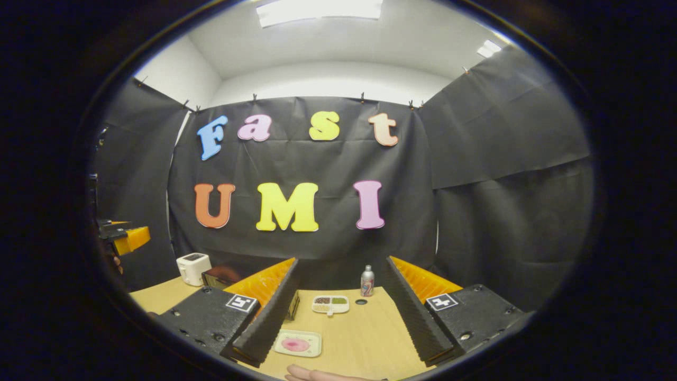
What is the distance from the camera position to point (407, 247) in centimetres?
97.7

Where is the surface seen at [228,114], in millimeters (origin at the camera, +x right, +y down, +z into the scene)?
(-810, -659, 926)

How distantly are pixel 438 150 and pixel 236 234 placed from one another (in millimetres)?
1415

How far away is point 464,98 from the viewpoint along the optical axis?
641 mm

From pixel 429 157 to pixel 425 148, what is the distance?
0.078m

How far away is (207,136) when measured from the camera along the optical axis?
888 millimetres

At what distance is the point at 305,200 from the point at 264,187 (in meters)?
0.257

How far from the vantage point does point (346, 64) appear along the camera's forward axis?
117.5 centimetres

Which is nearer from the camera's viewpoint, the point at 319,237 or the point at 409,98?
the point at 319,237

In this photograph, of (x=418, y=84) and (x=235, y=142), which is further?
(x=418, y=84)

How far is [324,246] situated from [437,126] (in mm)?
1146

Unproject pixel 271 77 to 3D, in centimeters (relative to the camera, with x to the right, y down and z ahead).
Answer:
(-59.4, -115.8, 107.2)

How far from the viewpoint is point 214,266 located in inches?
31.20

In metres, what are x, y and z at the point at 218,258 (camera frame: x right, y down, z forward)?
(-0.768, 0.464, 0.807)

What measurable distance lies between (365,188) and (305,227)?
1.387 feet

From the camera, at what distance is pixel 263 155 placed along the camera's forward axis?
95.3 cm

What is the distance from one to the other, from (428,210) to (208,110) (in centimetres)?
185.6

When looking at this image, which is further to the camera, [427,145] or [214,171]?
[427,145]

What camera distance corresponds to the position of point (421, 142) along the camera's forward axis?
1079 millimetres

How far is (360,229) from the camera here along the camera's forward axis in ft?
3.129

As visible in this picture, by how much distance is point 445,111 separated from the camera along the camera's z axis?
844 millimetres
